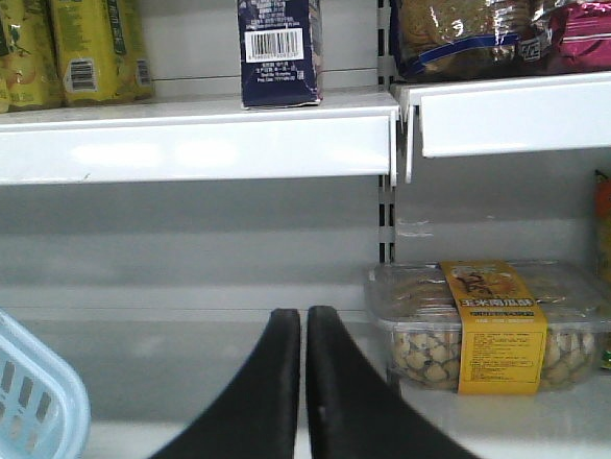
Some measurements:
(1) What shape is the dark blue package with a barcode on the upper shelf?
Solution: It is a rectangular box shape.
(2) Depth of the spot at pixel (83, 281) from the viewer in centimeters?
Solution: 70.4cm
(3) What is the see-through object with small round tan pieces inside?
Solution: It is a clear plastic food tub.
(4) Which is farther away in this picture, the basket at (14, 412) or the yellow label at (488, 333)?
Solution: The yellow label
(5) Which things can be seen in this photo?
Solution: Shelves, packaged goods, a clear tub, a light blue slotted item and a dark gripper.
(6) Please report the distance between the lens and the spot at pixel (357, 310). I need it in centimeters.
Solution: 66.0cm
(7) Depth to the spot at pixel (160, 315), please. I need it in centimeters.
Solution: 70.1cm
